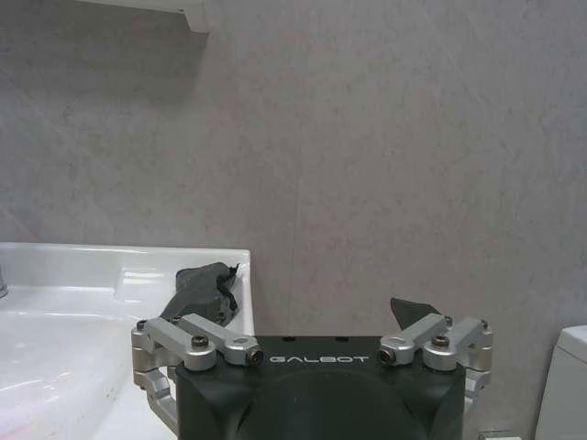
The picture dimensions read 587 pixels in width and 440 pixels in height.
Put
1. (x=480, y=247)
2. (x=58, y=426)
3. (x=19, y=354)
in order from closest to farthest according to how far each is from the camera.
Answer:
(x=58, y=426) → (x=19, y=354) → (x=480, y=247)

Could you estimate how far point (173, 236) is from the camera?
63.2 cm

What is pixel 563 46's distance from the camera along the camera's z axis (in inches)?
25.55

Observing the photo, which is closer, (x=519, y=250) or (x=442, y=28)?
(x=442, y=28)

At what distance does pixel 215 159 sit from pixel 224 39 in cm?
19.4

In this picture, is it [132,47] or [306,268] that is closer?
[132,47]

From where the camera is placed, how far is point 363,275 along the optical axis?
2.283 feet

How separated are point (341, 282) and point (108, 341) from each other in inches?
16.06

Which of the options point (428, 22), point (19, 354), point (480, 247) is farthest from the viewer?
point (480, 247)

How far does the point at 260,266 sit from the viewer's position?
667 millimetres

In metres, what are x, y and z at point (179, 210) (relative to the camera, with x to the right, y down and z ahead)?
(-0.189, -0.021, 0.625)

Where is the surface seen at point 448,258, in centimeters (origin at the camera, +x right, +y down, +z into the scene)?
(31.7, 7.0, 70.7)

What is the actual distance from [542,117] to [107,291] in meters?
0.84

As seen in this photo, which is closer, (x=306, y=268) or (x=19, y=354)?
(x=19, y=354)

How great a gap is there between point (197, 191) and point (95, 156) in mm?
173

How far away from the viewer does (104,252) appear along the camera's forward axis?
600 mm

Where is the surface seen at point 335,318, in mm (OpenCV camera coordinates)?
(94, 190, 707)

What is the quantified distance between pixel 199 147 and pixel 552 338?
830mm

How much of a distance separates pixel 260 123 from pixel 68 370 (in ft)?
1.54

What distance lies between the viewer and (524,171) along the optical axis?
2.255 ft

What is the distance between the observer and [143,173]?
1.985 ft

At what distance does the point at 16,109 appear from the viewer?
56.0cm

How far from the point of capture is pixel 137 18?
559 millimetres
